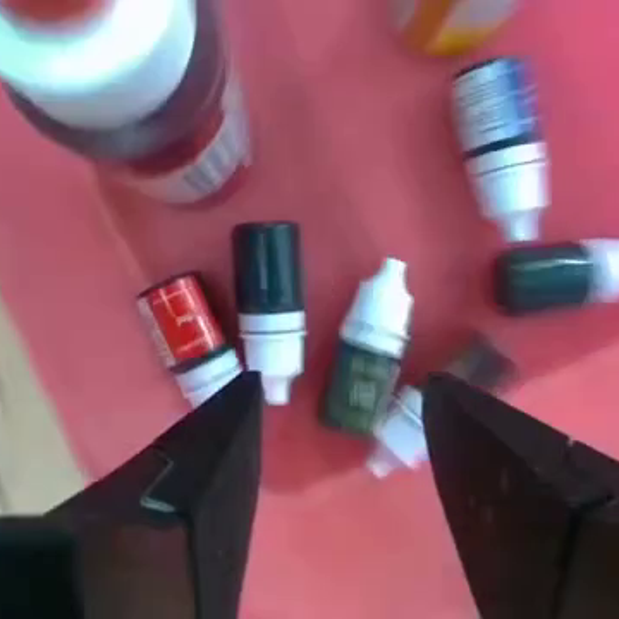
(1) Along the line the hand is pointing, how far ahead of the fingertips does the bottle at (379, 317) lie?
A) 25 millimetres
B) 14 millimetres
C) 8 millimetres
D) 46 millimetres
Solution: D) 46 millimetres
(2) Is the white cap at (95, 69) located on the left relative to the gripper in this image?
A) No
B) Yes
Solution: B) Yes
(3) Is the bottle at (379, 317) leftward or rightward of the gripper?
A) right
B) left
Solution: A) right
